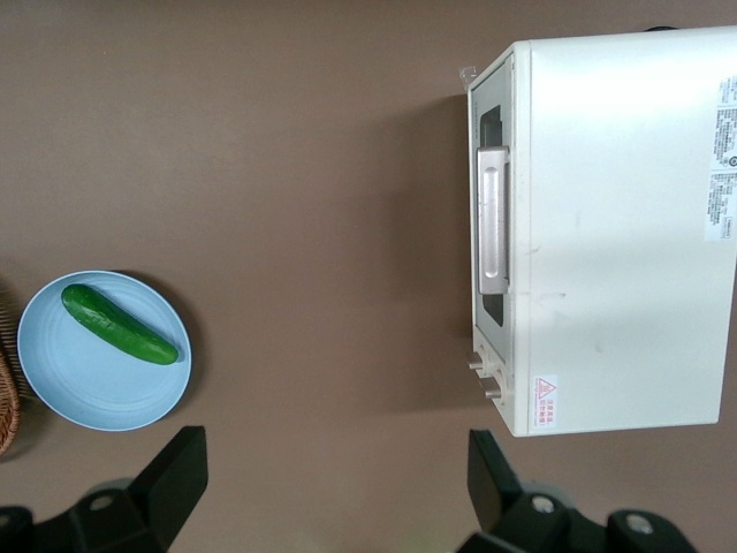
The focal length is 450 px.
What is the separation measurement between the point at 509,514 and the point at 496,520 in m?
0.012

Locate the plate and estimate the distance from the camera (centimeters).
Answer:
[69, 391], 60.6 centimeters

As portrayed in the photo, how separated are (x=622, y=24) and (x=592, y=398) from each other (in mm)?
457

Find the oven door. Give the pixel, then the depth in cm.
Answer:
(489, 128), 45.1 cm

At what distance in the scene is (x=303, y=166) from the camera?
569 mm

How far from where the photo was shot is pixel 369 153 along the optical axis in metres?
0.568

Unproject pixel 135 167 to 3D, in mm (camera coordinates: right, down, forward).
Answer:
(-303, -139, 561)

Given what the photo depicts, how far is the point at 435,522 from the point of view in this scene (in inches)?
27.07

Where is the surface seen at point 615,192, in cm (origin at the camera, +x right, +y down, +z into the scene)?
(20.9, -7.3, 38.1)

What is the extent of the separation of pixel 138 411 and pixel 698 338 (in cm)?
67.4

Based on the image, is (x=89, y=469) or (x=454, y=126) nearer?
(x=454, y=126)

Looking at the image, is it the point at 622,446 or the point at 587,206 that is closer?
the point at 587,206

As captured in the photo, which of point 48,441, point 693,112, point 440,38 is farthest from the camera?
point 48,441

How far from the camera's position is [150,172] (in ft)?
1.846

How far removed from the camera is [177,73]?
54.0cm

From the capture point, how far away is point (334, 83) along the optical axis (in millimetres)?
549

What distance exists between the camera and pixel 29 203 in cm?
56.4

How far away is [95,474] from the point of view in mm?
647

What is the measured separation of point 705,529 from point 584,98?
28.91 inches
